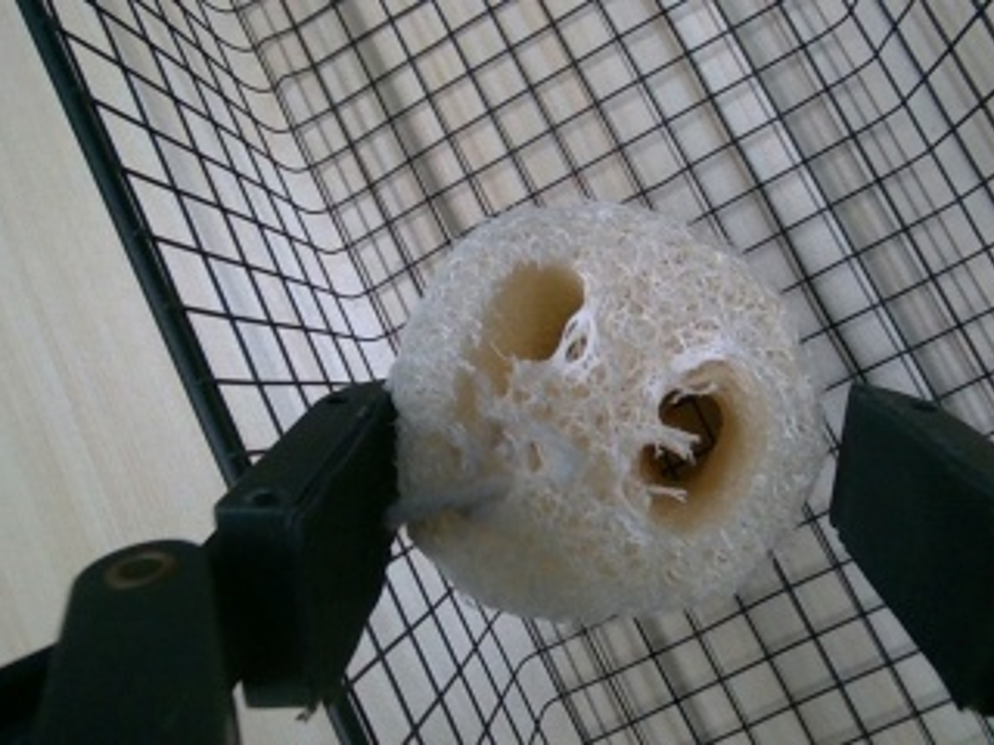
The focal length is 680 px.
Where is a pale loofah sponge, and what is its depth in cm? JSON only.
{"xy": [610, 442], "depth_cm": 8.5}
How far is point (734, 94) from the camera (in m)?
0.171
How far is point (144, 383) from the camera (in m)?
0.194
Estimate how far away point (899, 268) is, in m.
0.164
